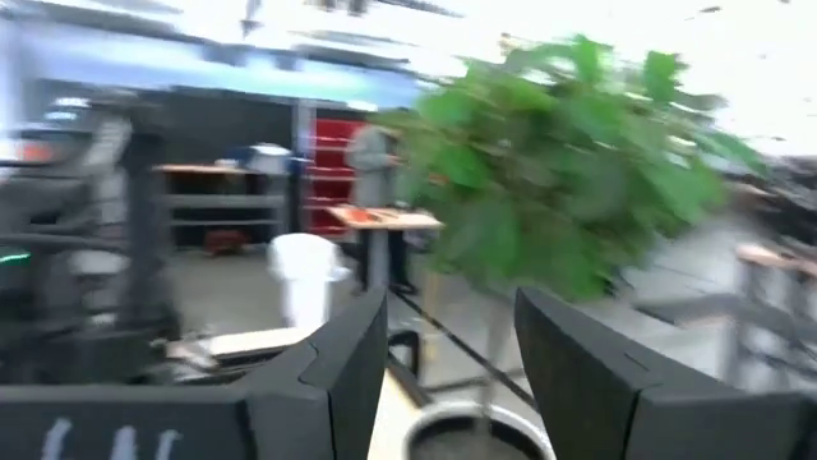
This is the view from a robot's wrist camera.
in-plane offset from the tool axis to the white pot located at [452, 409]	right 2.9 centimetres; down 24.0 centimetres
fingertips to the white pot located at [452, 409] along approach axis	21.2 centimetres
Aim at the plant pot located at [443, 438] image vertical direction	down
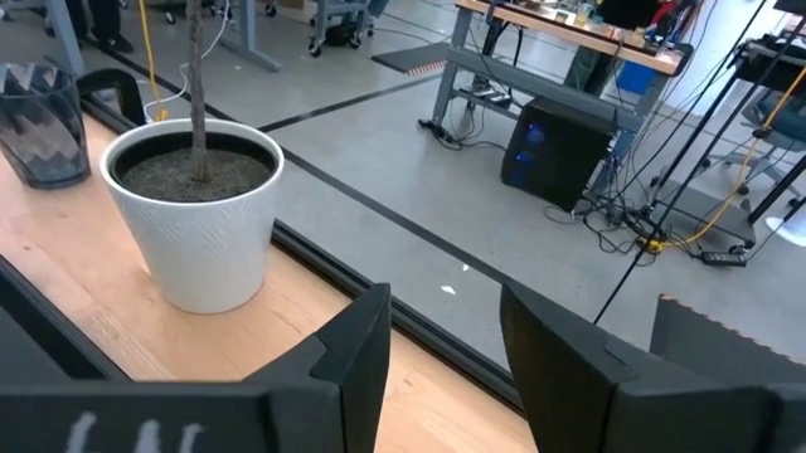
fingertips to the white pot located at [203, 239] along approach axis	17.6 centimetres
